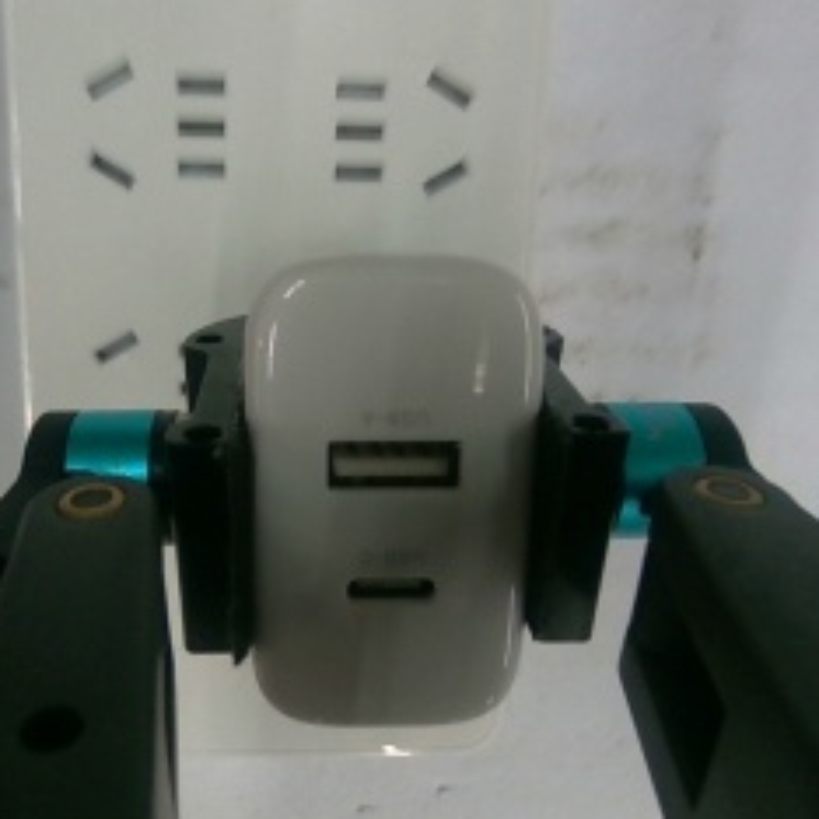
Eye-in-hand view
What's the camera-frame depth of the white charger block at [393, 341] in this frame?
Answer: 87 mm.
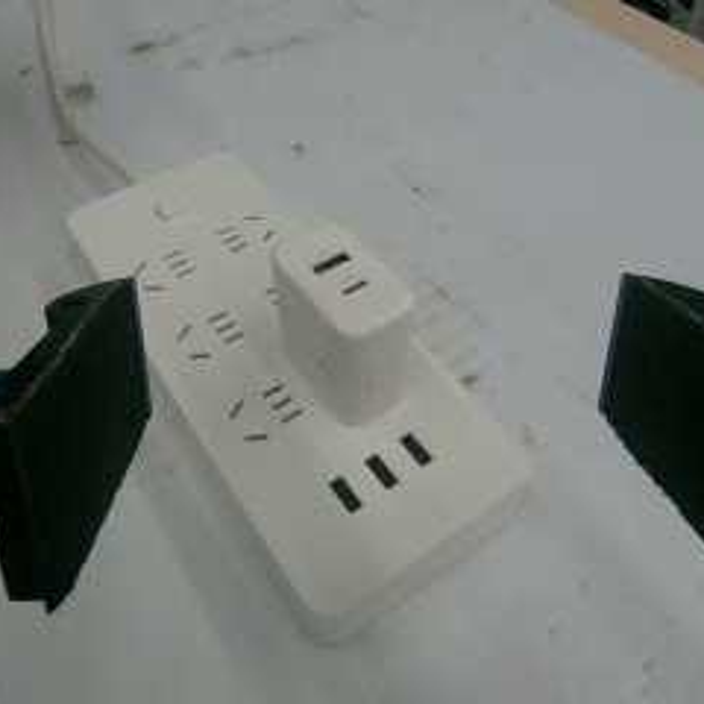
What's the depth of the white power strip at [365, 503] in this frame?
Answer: 198 mm.
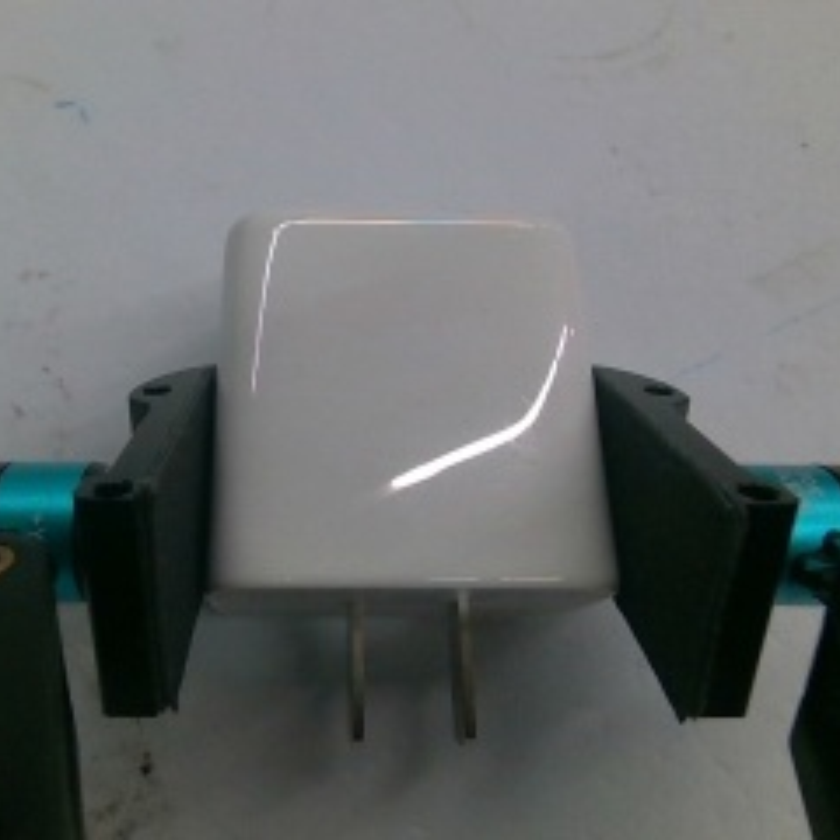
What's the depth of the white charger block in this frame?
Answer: 79 mm.
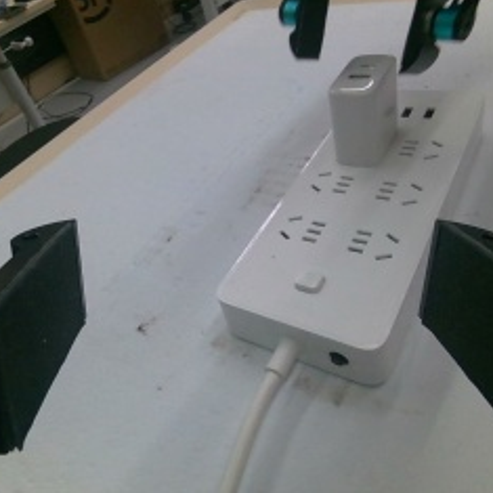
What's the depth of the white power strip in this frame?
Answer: 219 mm.
